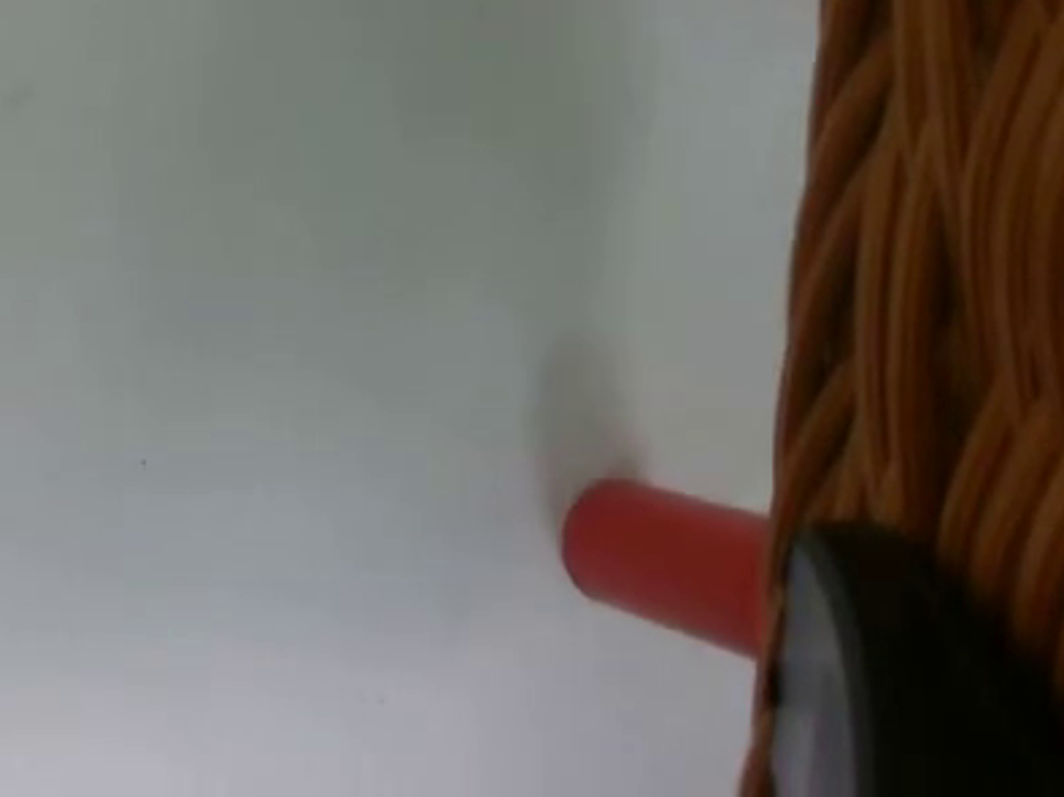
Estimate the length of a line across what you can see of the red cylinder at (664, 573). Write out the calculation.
Physical size ~ 2.7 cm
Opposite edges: (652, 621), (686, 498)
Size in pixels = sqrt((686 - 652)**2 + (621 - 498)**2) = 128 px
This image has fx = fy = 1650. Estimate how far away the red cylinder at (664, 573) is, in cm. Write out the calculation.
Depth = focal length * physical size / size in pixels = 1650 * 2.7 / 128 = 34.8 cm
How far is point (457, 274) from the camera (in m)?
0.37
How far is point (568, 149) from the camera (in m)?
0.38
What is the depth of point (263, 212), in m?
0.35
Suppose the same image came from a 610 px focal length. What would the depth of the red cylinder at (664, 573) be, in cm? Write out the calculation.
Depth = focal length * physical size / size in pixels = 610 * 2.7 / 128 = 12.9 cm
